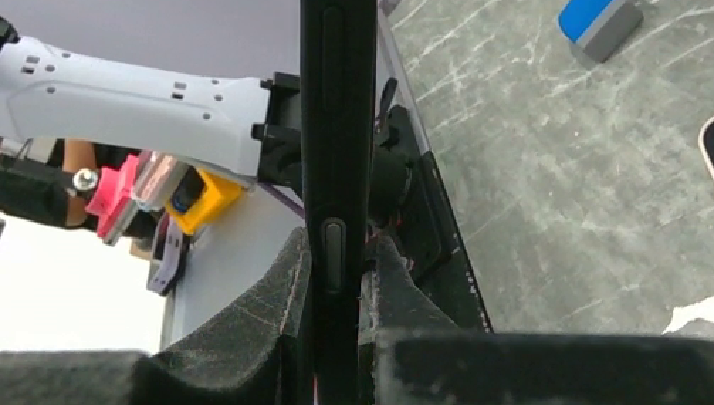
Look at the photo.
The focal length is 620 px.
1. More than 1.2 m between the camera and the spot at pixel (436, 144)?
No
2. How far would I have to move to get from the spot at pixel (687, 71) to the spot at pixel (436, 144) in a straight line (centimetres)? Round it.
Around 23 cm
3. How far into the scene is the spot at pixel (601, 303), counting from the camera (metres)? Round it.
Around 0.36 m
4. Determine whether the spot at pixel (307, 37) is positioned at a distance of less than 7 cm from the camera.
No
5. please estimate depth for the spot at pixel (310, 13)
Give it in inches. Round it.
Around 4 in
